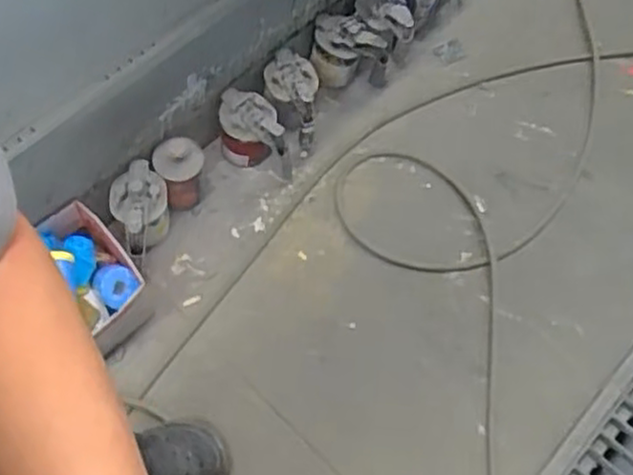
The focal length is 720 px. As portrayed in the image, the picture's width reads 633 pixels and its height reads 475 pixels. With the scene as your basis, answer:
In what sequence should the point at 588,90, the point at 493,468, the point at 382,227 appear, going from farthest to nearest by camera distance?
the point at 588,90, the point at 382,227, the point at 493,468

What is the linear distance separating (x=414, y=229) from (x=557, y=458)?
0.496 meters

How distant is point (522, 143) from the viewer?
5.617 feet

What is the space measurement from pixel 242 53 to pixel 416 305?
0.632 metres

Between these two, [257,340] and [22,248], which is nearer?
[22,248]

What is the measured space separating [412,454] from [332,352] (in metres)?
0.230

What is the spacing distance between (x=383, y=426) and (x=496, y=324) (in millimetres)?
308

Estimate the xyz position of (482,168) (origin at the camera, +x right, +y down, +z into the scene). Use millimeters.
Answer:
(366, -157, 1651)

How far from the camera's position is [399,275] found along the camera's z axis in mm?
1541

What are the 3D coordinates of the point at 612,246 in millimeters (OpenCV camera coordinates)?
(614, 12, 1600)

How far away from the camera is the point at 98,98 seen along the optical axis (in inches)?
45.73

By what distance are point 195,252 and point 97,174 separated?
0.966 feet

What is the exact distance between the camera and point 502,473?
1.393 meters

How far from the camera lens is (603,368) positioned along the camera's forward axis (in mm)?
1453

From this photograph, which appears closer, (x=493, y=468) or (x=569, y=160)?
(x=493, y=468)

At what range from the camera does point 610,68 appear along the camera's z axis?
1.844 meters

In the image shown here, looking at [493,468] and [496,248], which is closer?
[493,468]

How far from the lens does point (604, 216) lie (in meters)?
1.619

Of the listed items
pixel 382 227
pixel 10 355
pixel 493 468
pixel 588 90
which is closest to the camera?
pixel 10 355

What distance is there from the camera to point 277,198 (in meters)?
1.587

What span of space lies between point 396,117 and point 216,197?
1.572ft

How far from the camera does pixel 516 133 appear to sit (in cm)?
173.2

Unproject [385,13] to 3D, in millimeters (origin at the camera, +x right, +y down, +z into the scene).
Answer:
(166, -535, 1705)
